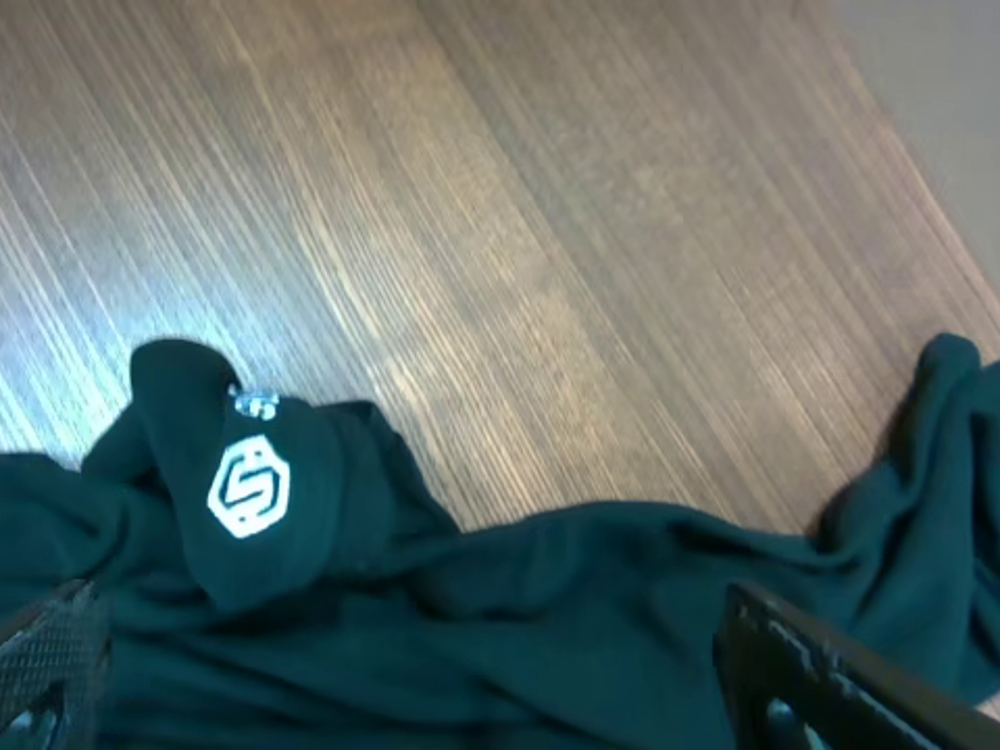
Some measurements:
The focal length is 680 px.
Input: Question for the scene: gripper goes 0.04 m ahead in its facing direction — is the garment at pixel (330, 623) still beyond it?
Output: yes
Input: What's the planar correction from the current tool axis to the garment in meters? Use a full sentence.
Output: Getting the TCP in line with the garment takes 0.028 m to the left and 0.097 m down.
